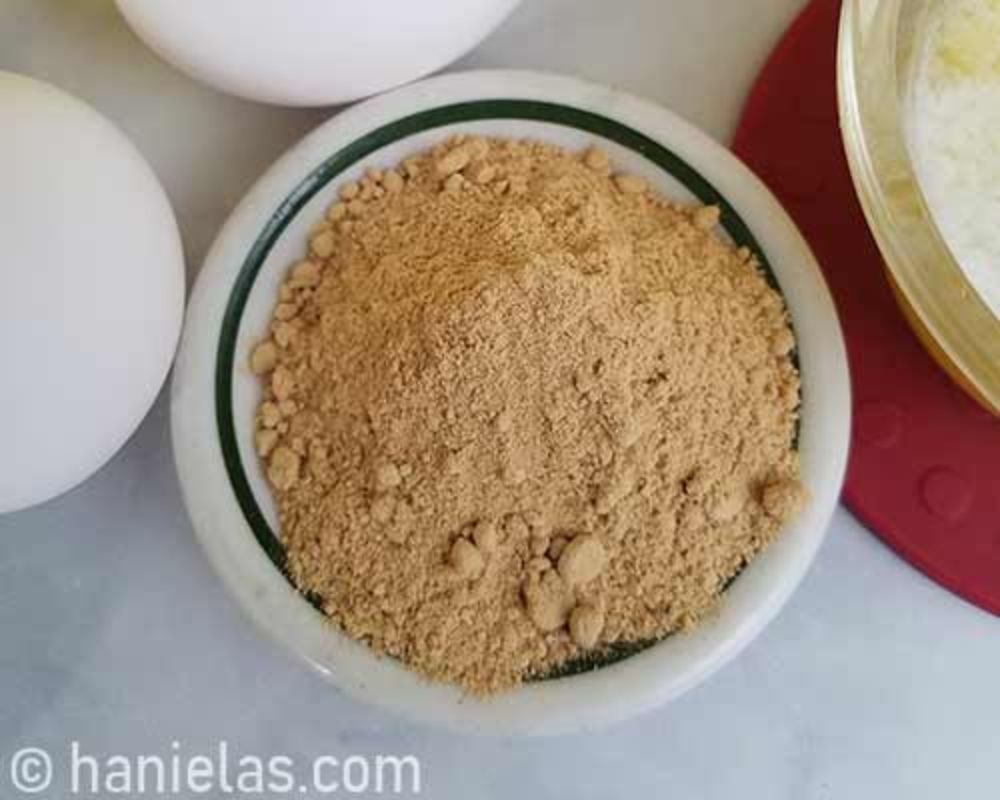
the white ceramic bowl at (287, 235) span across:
8.5 cm
